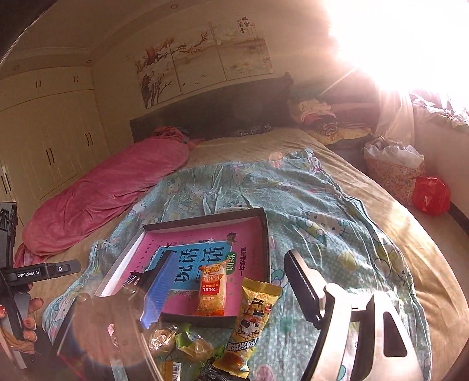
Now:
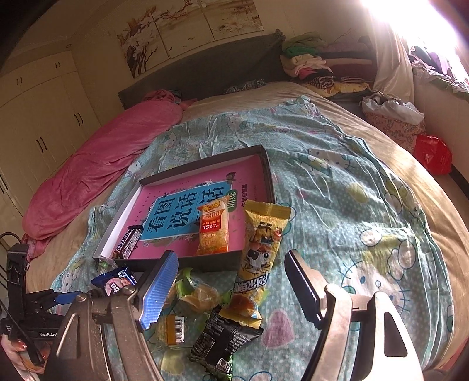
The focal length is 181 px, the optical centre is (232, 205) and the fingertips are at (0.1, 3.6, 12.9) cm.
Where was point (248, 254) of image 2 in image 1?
[241, 323]
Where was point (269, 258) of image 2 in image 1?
[259, 327]
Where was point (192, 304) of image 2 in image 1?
[188, 354]
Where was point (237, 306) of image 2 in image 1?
[229, 361]
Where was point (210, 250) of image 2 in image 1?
[208, 312]
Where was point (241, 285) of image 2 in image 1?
[233, 345]
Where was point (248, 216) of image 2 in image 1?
[244, 292]
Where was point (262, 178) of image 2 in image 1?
[261, 244]
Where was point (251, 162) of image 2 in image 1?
[252, 224]
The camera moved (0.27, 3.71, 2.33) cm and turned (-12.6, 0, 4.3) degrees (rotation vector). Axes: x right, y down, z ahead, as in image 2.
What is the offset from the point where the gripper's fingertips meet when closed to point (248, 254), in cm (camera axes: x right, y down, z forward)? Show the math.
Match in image 1: (241, 323)
Lens distortion: too large to triangulate
Depth ≈ 14.3 cm
Right of the camera = (x - centre x) · depth / focal length = (248 - 232) · 14.3 / 181 = 1.3 cm
Down from the camera = (y - centre y) · depth / focal length = (254 - 205) · 14.3 / 181 = 3.9 cm
Offset = (right, down, depth) - fingertips = (1.3, 3.9, 14.3) - (0.1, 3.6, 12.9) = (1.2, 0.3, 1.4) cm
Between the fingers? maybe
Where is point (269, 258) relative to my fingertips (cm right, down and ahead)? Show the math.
Match in image 1: (259, 327)
Lens distortion: too large to triangulate
Depth ≈ 13.9 cm
Right of the camera ≈ 3.0 cm
Down from the camera ≈ 4.3 cm
Offset = (right, down, depth) - fingertips = (3.0, 4.3, 13.9) - (0.1, 3.6, 12.9) = (2.9, 0.7, 1.0) cm
Between the fingers? maybe
